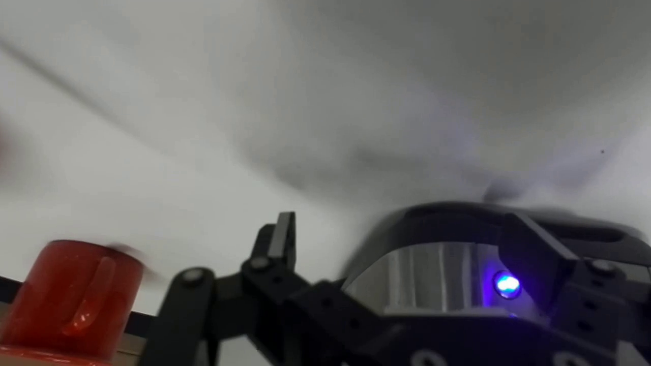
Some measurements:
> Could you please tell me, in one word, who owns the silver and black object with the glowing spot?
Unknown
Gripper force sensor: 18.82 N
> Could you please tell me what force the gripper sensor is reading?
18.82 N
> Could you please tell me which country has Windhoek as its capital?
Namibia
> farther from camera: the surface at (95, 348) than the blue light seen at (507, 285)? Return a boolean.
True
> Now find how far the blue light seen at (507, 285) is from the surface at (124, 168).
It comes to 0.184 m.
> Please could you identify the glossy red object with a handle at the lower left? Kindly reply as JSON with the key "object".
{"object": "mug"}
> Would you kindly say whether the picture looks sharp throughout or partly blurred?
Partly blurred
